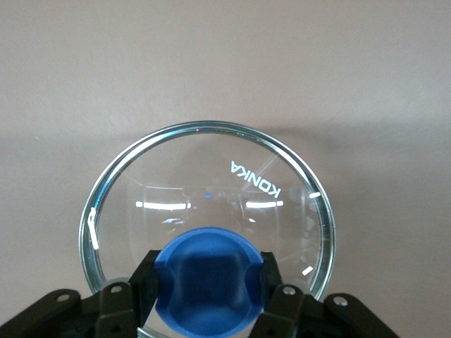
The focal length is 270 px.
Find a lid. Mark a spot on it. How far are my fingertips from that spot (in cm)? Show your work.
Where the fingertips would meet: at (210, 275), depth ≈ 16.4 cm
Lid: at (194, 175), depth ≈ 28.0 cm
Forward = object depth − fingertip depth = 28.0 − 16.4 = 11.6 cm
Right of the fingertips ≈ -2.3 cm
Down from the fingertips ≈ -5.9 cm
Straight-line distance = √(forward² + right² + down²) = √(11.6² + (-2.3)² + (-5.9)²) = 13.2 cm
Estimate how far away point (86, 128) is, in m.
0.30
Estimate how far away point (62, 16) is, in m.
0.28
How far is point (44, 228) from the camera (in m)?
0.32
